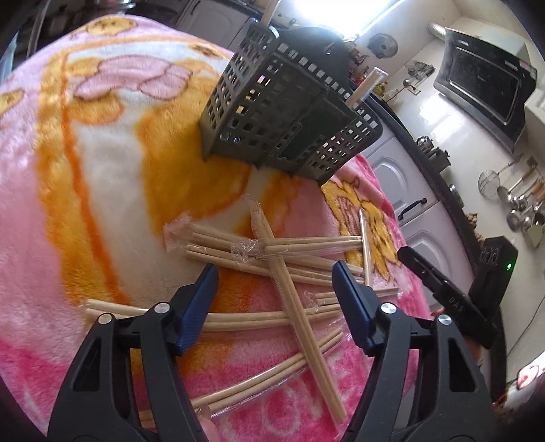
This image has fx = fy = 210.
From the viewpoint of this photo, the spot at (138, 304) is 8.7 centimetres away.
From where the picture was taken, the spot at (197, 384) is about 8.0 centimetres away.
The distance between the camera and the spot at (242, 157) comes out to 19.6 centimetres.
Relative to the camera, the spot at (264, 247) sits at a depth of 15.0 centimetres.
The depth at the spot at (259, 175) is 20.8 centimetres.
The spot at (317, 43) sits 16.0 centimetres from the camera.
